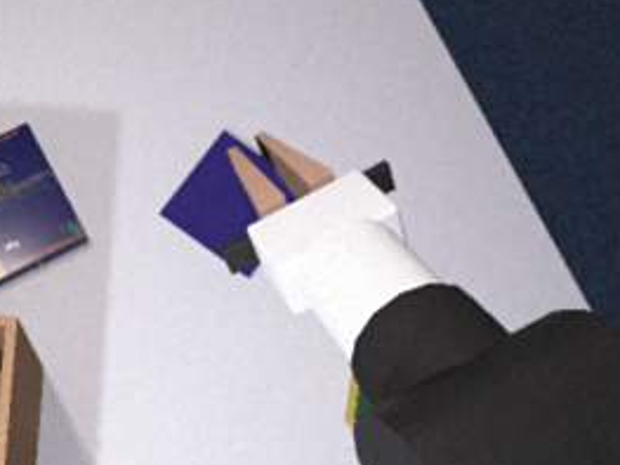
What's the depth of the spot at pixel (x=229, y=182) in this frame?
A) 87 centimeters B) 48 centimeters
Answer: A
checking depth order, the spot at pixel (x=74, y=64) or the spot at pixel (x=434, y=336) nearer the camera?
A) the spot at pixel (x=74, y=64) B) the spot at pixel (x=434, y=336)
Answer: B
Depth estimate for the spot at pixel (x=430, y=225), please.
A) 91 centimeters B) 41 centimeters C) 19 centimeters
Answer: A
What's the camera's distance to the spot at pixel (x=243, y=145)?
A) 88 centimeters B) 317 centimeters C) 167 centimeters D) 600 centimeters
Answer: A
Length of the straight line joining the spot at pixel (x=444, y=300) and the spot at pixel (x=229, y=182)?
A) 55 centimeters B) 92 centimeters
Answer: A
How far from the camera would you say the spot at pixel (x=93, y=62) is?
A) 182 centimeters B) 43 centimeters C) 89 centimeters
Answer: C
